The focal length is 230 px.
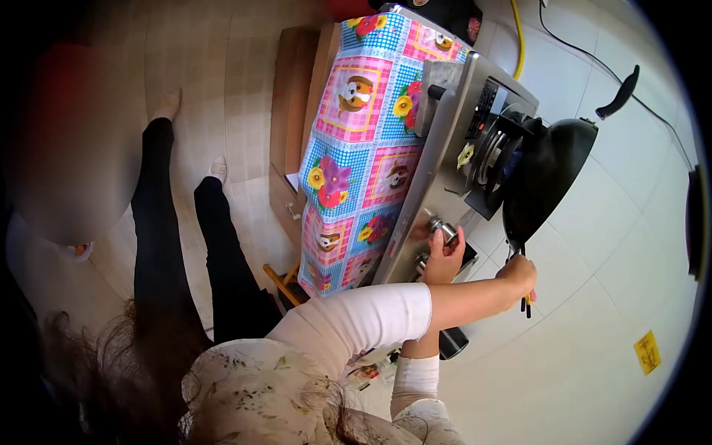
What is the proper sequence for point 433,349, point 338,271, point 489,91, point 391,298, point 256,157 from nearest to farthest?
1. point 391,298
2. point 489,91
3. point 433,349
4. point 338,271
5. point 256,157

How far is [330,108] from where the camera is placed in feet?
1.109

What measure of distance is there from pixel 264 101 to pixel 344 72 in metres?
0.579

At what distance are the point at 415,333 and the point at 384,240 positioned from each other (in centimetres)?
39.1

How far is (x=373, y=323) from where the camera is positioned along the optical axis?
20.4 centimetres

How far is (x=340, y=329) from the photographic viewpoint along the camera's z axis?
7.81 inches

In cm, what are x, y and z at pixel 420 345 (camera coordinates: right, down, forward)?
(11.6, 21.6, 35.0)

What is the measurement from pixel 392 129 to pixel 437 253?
0.762 ft

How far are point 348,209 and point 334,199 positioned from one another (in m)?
0.045

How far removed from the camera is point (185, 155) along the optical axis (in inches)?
25.87

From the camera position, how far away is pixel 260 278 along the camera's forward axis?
135.6cm

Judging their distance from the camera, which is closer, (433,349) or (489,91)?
(489,91)

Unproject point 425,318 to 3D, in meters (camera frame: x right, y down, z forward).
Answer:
(0.072, 0.098, 0.212)

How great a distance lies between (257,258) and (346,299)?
1181mm

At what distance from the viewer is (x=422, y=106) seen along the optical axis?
0.342m

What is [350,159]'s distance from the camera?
0.356 meters

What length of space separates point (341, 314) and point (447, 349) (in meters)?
0.876

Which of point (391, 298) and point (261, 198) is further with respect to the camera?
point (261, 198)

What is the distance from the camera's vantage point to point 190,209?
794 millimetres

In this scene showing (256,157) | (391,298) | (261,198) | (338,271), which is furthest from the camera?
(261,198)

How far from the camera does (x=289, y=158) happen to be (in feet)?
2.401

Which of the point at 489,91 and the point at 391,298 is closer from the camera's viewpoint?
the point at 391,298

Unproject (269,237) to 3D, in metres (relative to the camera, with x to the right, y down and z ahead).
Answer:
(-0.470, 0.082, 1.205)
